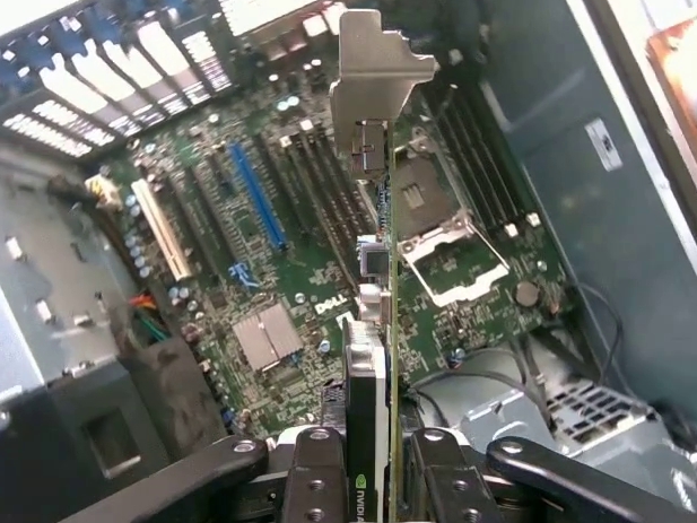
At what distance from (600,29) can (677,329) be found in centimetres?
18.2

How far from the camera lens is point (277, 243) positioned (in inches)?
14.40

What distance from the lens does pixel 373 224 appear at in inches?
14.52

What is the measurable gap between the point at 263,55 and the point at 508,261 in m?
0.26

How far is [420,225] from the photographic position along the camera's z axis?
0.37 meters

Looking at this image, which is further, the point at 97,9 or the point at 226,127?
the point at 226,127

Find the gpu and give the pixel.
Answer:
[377,282]

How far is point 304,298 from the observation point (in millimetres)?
366

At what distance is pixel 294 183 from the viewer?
369 millimetres

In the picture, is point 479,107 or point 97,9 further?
point 479,107

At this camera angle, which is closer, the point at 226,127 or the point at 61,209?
the point at 61,209

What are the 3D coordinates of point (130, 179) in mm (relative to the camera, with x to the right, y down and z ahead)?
(-180, -68, 366)

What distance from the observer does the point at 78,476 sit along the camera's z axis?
21.6 cm

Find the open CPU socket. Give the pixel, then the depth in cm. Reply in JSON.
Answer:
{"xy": [449, 245], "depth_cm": 37.2}

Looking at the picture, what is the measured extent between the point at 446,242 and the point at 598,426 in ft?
0.56

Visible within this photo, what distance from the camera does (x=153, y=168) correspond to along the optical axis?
366 millimetres

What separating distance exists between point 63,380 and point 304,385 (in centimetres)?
18.3

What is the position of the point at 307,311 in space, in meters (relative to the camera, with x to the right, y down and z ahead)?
(-0.034, 0.041, 0.368)

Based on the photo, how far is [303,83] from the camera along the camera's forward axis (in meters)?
0.37
